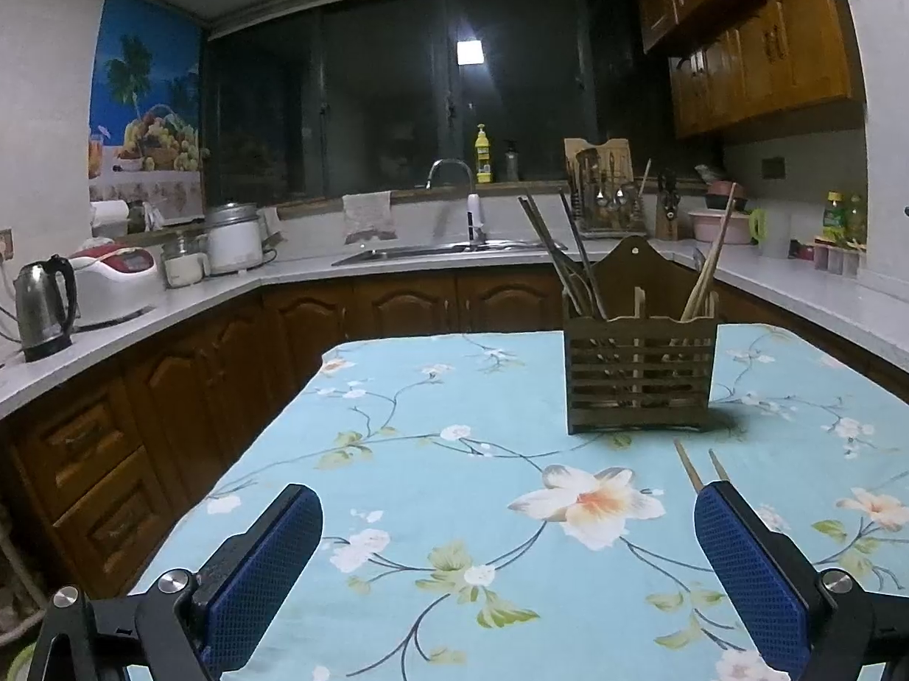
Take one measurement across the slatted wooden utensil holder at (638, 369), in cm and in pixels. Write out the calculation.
Physical span ≈ 19.0 cm
Edge pixels: (636, 237), (644, 427)
Span in pixels = √((644 − 636)² + (427 − 237)²) = 190 px
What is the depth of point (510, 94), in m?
1.87
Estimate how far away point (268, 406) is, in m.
1.48
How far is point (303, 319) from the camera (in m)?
1.47
